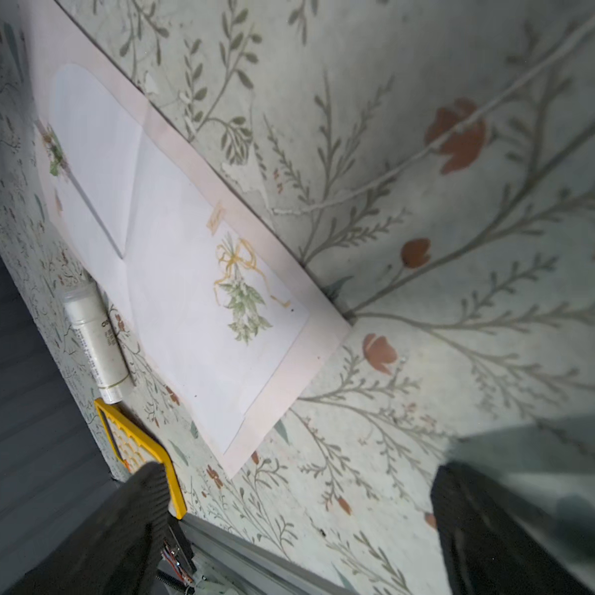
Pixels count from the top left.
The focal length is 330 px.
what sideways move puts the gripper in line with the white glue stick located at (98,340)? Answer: 16.5 cm to the left
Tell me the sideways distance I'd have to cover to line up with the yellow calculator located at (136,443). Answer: 15.7 cm to the left
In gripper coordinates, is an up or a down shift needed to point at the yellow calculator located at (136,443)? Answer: down
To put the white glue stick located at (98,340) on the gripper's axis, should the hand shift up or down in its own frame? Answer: down
